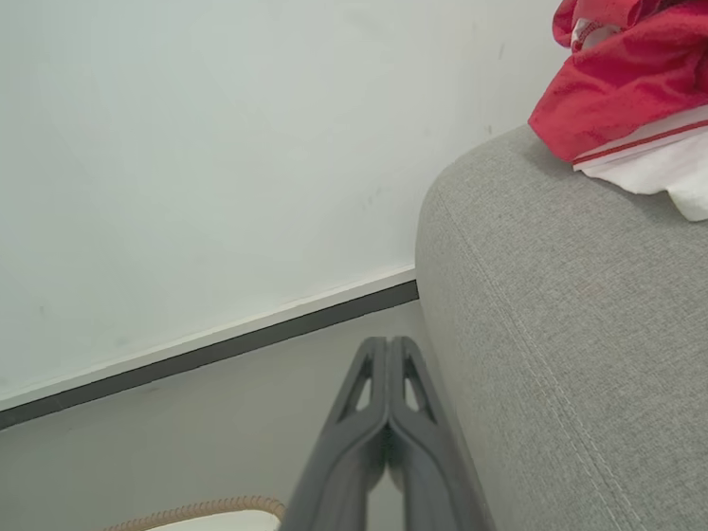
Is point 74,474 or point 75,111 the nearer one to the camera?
point 75,111

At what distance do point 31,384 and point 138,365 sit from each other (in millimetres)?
211

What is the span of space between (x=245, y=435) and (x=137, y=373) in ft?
0.943

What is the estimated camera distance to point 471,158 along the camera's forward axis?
1.409ft

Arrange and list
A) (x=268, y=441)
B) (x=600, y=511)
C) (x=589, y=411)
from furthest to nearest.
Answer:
1. (x=268, y=441)
2. (x=589, y=411)
3. (x=600, y=511)

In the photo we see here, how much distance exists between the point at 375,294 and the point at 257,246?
213mm

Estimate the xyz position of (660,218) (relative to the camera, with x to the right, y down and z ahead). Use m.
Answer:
(0.169, -0.027, 0.245)

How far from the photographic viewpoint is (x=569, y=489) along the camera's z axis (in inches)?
7.38

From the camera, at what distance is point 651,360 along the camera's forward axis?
19.1cm

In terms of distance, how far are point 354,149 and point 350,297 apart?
249 mm

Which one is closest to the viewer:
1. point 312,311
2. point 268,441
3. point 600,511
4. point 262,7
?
point 600,511

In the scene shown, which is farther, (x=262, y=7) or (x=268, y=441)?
(x=268, y=441)

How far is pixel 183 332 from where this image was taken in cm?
83.3

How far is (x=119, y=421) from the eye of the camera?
0.826 m

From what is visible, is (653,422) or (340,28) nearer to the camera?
(653,422)

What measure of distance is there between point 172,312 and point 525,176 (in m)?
0.653

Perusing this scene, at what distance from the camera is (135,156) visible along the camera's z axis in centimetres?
67.4

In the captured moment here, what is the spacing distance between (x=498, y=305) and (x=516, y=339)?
0.105ft

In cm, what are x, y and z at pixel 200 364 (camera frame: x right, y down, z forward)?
(-28.7, 18.5, 86.8)

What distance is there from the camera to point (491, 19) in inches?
24.11

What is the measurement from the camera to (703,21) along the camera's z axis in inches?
9.09

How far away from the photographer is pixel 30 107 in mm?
634

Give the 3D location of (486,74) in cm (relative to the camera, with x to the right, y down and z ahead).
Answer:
(18.0, -25.9, 64.6)
